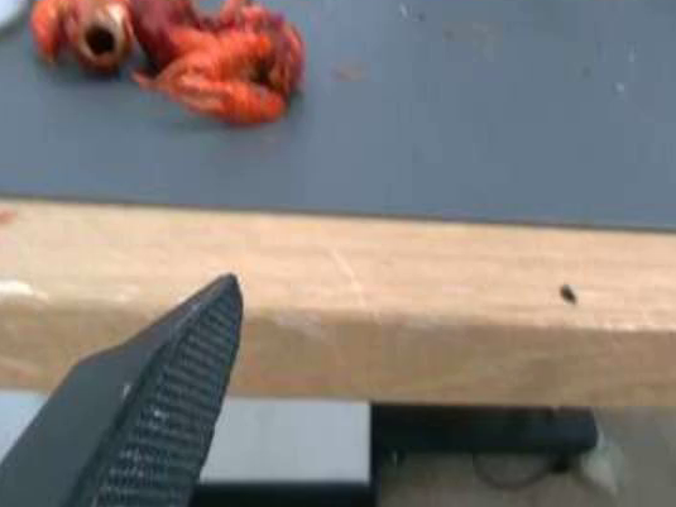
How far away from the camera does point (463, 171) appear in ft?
0.723

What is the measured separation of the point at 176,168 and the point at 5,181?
0.051m

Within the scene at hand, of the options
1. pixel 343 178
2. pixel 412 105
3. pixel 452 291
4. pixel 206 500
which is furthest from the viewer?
pixel 206 500

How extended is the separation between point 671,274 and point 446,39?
0.212m

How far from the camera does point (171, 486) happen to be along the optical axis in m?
0.098

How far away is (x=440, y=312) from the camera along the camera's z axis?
0.160 meters

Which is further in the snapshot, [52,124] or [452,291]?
[52,124]

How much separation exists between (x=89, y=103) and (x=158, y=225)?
0.300 feet

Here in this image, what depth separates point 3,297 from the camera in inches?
6.68

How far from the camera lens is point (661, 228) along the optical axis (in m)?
0.189

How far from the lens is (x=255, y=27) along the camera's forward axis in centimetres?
25.4

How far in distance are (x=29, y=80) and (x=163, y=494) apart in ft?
0.743

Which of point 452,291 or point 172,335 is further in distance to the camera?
point 452,291

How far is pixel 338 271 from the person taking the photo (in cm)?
17.5

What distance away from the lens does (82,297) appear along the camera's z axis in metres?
0.168

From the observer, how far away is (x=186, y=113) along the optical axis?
0.257m

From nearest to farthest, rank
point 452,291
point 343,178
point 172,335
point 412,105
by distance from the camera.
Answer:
point 172,335 < point 452,291 < point 343,178 < point 412,105

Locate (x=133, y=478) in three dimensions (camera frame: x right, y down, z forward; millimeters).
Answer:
(-26, 22, 88)

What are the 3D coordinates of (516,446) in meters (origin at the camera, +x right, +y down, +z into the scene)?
(0.339, 0.277, 1.144)

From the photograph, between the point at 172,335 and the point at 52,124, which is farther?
the point at 52,124

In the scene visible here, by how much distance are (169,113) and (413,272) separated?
13.0 centimetres

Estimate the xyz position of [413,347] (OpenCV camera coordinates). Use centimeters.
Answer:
(2.0, 1.8, 16.1)

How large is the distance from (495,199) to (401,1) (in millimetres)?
252
